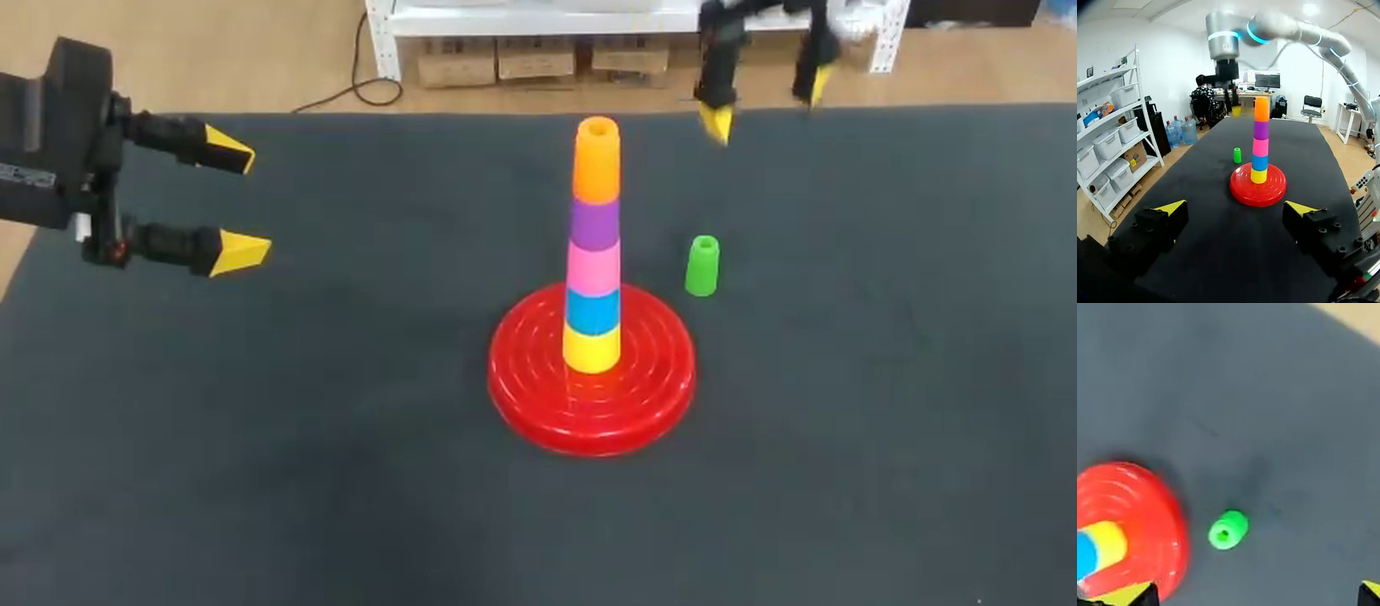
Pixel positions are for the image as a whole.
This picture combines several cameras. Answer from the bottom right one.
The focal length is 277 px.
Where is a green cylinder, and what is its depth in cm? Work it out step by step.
Position in the image: (1228, 530)
Edge pixels: (1217, 519), (1240, 542)
Size in the image = sqrt((1240 - 1217)^2 + (542 - 519)^2) = 33 px
Real size ≈ 2.7 cm
Depth = focal length * real size / size in the image = 277 * 2.7 / 33 = 22.7 cm
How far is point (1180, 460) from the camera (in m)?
0.276
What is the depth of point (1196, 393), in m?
0.272
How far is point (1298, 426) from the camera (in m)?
0.268
